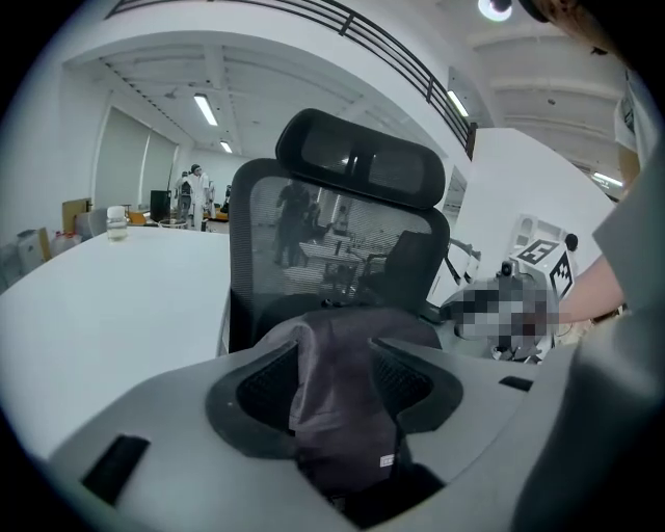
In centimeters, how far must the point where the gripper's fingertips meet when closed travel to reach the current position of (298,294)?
26.7

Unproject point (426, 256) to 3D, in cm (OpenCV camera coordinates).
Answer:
(24.1, -2.4, 37.3)

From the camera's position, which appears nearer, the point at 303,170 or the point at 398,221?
the point at 303,170

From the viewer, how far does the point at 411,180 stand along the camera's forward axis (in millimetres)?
310

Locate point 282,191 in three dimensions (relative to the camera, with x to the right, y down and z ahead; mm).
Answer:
(-111, -159, 312)

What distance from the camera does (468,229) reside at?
239.6 centimetres

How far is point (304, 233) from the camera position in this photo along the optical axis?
34.6cm

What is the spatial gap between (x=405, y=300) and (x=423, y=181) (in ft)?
1.006

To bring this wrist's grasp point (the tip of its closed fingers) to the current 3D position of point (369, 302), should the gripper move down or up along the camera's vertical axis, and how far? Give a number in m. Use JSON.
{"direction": "down", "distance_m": 0.047}

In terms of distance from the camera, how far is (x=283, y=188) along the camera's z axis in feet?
1.022

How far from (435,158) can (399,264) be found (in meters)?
0.267

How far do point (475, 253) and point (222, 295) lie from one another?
114.02 inches

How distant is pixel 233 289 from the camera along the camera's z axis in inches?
11.58

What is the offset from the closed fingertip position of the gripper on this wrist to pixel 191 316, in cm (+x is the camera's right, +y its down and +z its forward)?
(-22.9, 2.7, 8.0)

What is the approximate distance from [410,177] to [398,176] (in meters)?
0.029

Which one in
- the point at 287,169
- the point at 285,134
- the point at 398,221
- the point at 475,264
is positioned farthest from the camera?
the point at 475,264

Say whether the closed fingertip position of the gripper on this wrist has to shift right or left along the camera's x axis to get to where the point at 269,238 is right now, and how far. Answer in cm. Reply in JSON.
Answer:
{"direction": "left", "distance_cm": 14.4}

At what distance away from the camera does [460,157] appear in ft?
6.405

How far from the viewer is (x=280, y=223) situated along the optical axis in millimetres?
323

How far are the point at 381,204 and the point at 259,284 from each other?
1.103 ft

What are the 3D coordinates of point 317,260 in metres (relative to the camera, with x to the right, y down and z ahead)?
(-0.037, -0.012, 0.363)

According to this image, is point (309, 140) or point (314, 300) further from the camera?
point (314, 300)

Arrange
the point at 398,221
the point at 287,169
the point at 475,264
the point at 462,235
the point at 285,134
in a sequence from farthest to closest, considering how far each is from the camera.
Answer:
the point at 462,235 → the point at 475,264 → the point at 398,221 → the point at 287,169 → the point at 285,134

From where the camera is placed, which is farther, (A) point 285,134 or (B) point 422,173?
(B) point 422,173

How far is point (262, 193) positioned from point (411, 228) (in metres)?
0.357

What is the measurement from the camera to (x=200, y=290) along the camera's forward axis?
24.8 centimetres

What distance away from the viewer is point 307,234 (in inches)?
13.69
